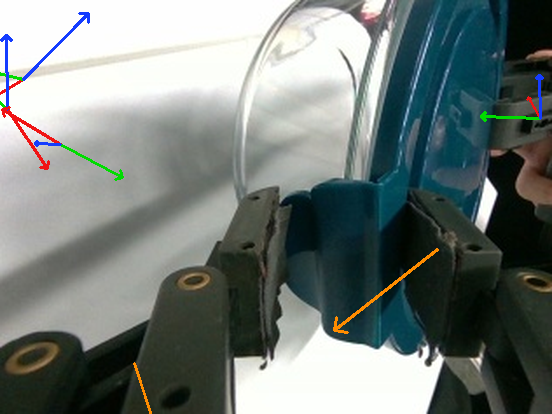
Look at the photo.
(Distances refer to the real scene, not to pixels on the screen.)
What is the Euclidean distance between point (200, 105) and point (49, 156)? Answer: 9.2 cm
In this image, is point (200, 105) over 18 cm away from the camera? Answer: Yes
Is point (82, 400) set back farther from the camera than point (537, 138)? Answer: No
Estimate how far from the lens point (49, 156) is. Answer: 17.2 cm
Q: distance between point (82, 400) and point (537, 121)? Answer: 20.6 cm
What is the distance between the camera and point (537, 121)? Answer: 17.3 cm
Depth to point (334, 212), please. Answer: 9.4 cm
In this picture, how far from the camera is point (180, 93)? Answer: 23.2 cm
